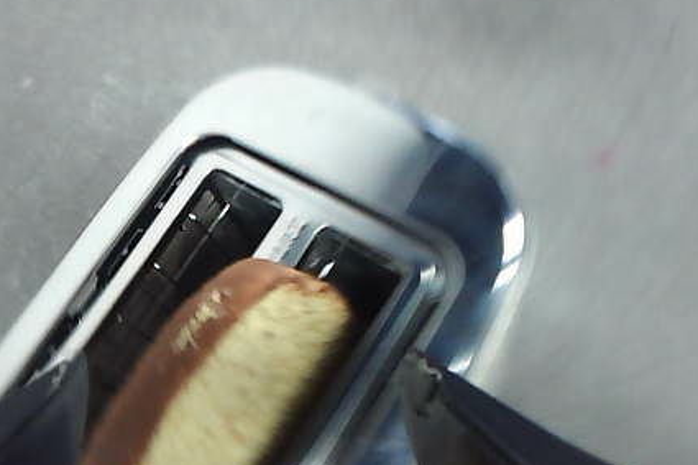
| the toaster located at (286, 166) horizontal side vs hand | Right |
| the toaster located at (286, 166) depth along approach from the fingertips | 17 cm |
